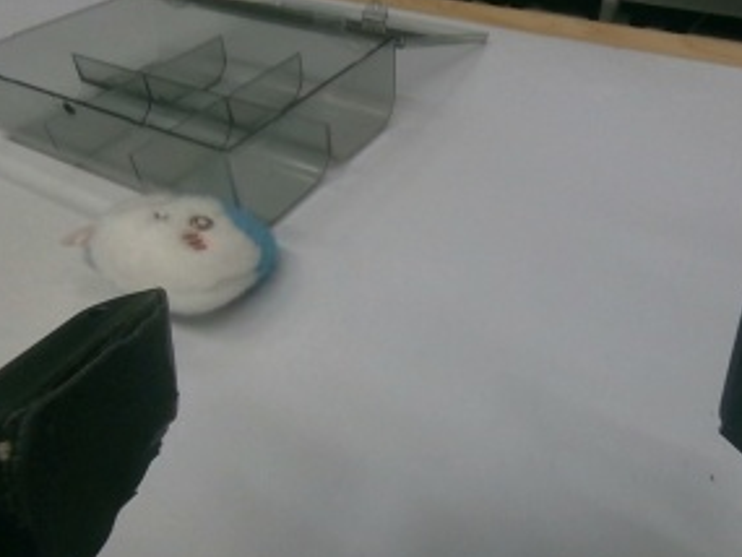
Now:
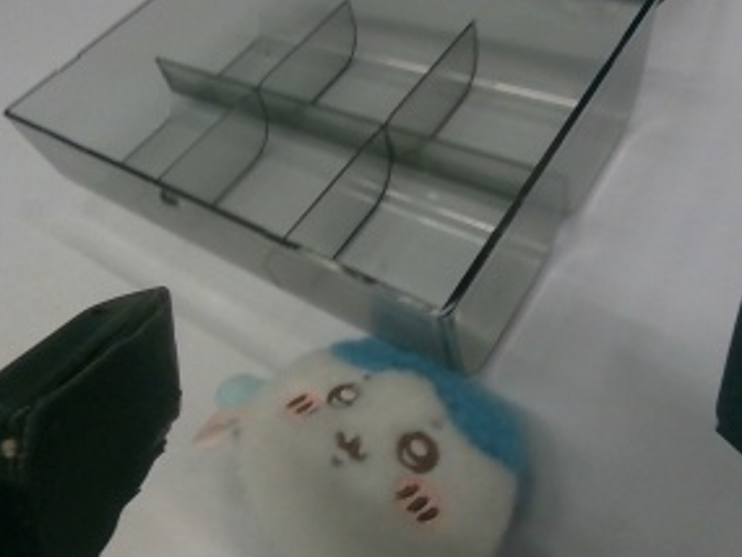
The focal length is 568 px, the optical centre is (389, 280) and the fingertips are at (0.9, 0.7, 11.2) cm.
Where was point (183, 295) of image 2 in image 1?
[65, 196]
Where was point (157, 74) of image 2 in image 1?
[71, 65]
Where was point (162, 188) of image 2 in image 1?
[66, 100]
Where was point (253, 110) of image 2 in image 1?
[141, 93]
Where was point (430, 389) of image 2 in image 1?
[217, 203]
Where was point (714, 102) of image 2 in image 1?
[448, 118]
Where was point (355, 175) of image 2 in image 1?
[204, 128]
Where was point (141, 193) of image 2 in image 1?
[48, 115]
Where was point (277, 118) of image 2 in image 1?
[158, 99]
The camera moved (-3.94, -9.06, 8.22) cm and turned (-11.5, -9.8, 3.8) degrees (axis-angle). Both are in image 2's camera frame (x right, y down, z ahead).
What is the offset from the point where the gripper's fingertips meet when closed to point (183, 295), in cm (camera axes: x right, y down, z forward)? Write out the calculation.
In image 1: (65, 196)
Lens distortion: small
With the camera's turn undone = (65, 196) rotated by (11.5, 9.8, -3.8) degrees = (164, 104)
Disparity in y = 104 - 295 = -191 px
Pixels from centre = 104 - 280 = -176 px
Depth = (focal length * move down - pixels from centre * move ahead) / disparity = (568 * (-9.06) - (-176) * 8.22) / (-191) = (-5146.08 - (-1446.72)) / (-191) = -3699.36 / (-191) = 19.4 cm
Right of the camera = (x - centre x) * depth / focal length = (183 - 389) * 19.4 / 568 = -7.0 cm
Down from the camera = (y - centre y) * depth / focal length = (295 - 280) * 19.4 / 568 = 0.5 cm
From the fingertips = (right, down, depth) - fingertips = (-7.0, 0.5, 19.4) - (0.9, 0.7, 11.2) = (-7.9, -0.2, 8.2) cm
Is that point where the fingertips would close? no
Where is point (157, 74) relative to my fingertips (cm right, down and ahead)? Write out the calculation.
In image 1: (71, 65)
Lens distortion: small
With the camera's turn undone = (71, 65) rotated by (11.5, 9.8, -3.8) degrees = (149, -34)
Disparity in y = -34 - 74 = -108 px
Pixels from centre = -34 - 280 = -314 px
Depth = (focal length * move down - pixels from centre * move ahead) / disparity = (568 * (-9.06) - (-314) * 8.22) / (-108) = (-5146.08 - (-2581.08)) / (-108) = -2565 / (-108) = 23.8 cm
Right of the camera = (x - centre x) * depth / focal length = (157 - 389) * 23.8 / 568 = -9.7 cm
Down from the camera = (y - centre y) * depth / focal length = (74 - 280) * 23.8 / 568 = -8.6 cm
From the fingertips = (right, down, depth) - fingertips = (-9.7, -8.6, 23.8) - (0.9, 0.7, 11.2) = (-10.6, -9.3, 12.6) cm
Is that point where the fingertips would close? no
